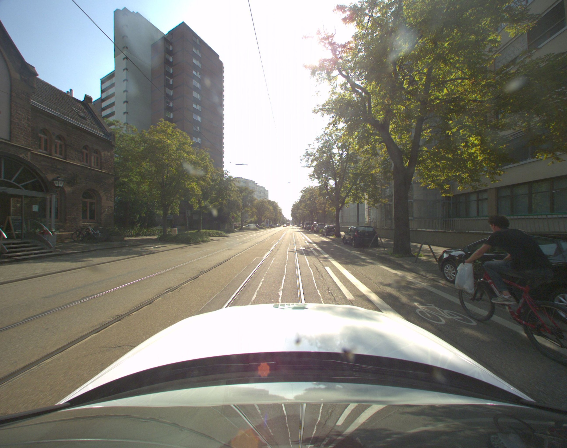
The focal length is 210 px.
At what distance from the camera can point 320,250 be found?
12654 millimetres

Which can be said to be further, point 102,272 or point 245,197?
point 245,197

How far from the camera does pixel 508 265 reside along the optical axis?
282 cm

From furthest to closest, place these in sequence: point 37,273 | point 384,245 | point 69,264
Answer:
point 384,245
point 69,264
point 37,273

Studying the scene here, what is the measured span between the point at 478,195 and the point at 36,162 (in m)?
34.6

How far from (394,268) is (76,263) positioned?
12897 mm

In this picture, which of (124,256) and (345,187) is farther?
(345,187)

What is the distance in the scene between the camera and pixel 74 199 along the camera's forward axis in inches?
568

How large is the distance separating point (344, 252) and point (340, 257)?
2.04m

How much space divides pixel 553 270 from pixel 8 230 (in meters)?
19.1

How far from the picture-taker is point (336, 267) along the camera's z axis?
24.9ft

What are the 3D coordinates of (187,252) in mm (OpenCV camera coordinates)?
(-5819, 1689, 12381)

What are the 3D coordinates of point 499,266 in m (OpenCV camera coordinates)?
(2.93, 0.59, 2.92)

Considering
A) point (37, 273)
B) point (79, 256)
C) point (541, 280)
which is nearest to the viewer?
point (541, 280)

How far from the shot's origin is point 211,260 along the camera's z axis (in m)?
9.47

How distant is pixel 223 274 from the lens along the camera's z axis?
6525mm

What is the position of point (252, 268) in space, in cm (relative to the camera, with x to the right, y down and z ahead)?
(-122, 158, 747)

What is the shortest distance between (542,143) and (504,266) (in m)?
6.77

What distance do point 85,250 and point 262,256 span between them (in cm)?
979

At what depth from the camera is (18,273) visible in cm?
705

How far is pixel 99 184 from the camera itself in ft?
53.7

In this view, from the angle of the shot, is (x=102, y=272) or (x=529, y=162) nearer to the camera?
(x=102, y=272)

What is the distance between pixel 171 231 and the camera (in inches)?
1173
